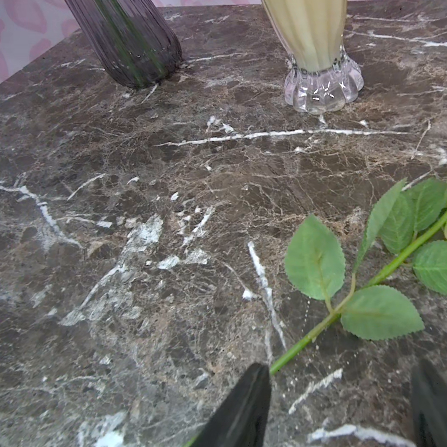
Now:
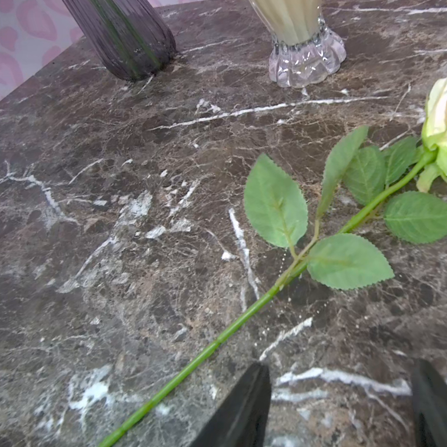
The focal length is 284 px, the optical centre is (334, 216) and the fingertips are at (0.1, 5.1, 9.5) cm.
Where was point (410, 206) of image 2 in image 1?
[439, 256]
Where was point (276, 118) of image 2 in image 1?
[294, 145]
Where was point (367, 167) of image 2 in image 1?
[398, 214]
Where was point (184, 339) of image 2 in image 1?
[206, 386]
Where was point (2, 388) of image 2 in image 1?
[0, 434]
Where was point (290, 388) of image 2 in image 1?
[323, 446]
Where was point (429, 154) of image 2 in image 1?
out of view
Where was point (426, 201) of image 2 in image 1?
out of view
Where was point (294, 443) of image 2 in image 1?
out of view
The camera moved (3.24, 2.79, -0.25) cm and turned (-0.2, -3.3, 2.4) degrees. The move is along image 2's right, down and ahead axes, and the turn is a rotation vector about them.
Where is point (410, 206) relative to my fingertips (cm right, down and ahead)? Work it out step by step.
In image 1: (439, 256)
Lens distortion: small
Corrected for the turn = (439, 256) rotated by (0.2, 3.3, -2.4) degrees = (460, 251)
Parallax in x = 460 − 410 = 50 px
Pixels from centre = 460 − 334 = 126 px
Depth = (focal length × move right − pixels from centre × move ahead) ÷ parallax = (284 × 3.24 − 126 × (-0.25)) ÷ 50 = (920.16 − (-31.5)) ÷ 50 = 951.66 ÷ 50 = 19.0 cm
Right of the camera = (x − centre x) × depth ÷ focal length = (410 − 334) × 19.0 ÷ 284 = 5.1 cm
Down from the camera = (y − centre y) × depth ÷ focal length = (206 − 216) × 19.0 ÷ 284 = -0.7 cm
Offset = (right, down, depth) − fingertips = (5.1, -0.7, 19.0) − (0.1, 5.1, 9.5) = (5.0, -5.8, 9.5) cm
Between the fingers? no
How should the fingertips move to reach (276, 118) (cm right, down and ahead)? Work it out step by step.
In image 1: (294, 145)
Lens distortion: small
Corrected for the turn = (294, 145) rotated by (0.2, 3.3, -2.4) degrees = (308, 146)
Parallax in x = 308 − 276 = 32 px
Pixels from centre = 308 − 334 = -26 px
Depth = (focal length × move right − pixels from centre × move ahead) ÷ parallax = (284 × 3.24 − (-26) × (-0.25)) ÷ 32 = (920.16 − 6.5) ÷ 32 = 913.66 ÷ 32 = 28.6 cm
Right of the camera ≈ -5.9 cm
Down from the camera ≈ -9.2 cm
Offset = (right, down, depth) − fingertips = (-5.9, -9.2, 28.6) − (0.1, 5.1, 9.5) = (-6.0, -14.3, 19.1) cm
Between the fingers? no
